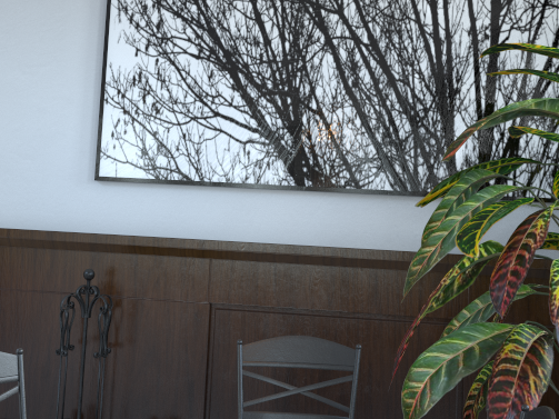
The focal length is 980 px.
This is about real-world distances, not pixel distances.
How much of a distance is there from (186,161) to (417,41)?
52.2 inches

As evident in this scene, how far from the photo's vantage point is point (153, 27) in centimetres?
508

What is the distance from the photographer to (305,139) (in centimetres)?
500

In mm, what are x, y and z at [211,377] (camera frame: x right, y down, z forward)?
(-344, 838, 5057)

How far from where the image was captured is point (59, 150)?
5146mm

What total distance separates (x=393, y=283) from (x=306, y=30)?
135 centimetres

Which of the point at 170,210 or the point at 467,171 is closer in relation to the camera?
the point at 467,171

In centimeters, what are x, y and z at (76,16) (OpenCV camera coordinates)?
(-109, -103, 516)

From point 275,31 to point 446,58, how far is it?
876mm

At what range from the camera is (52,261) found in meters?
5.10

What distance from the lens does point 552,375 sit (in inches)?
192

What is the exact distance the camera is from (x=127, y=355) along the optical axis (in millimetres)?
5053

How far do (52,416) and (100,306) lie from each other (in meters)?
0.60

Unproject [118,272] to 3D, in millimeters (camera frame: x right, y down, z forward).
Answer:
(-826, 322, 5068)

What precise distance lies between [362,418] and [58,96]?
2265 mm

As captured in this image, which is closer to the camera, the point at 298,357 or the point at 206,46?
the point at 298,357

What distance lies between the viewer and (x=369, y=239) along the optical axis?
4.99m

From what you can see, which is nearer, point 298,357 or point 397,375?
point 298,357

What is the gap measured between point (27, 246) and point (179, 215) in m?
0.81

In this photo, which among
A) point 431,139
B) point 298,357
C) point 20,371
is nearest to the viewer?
point 20,371

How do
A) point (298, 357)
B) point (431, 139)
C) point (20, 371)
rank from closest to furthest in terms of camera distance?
point (20, 371) → point (298, 357) → point (431, 139)

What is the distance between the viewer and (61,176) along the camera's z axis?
202 inches

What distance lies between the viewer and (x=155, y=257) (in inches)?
199
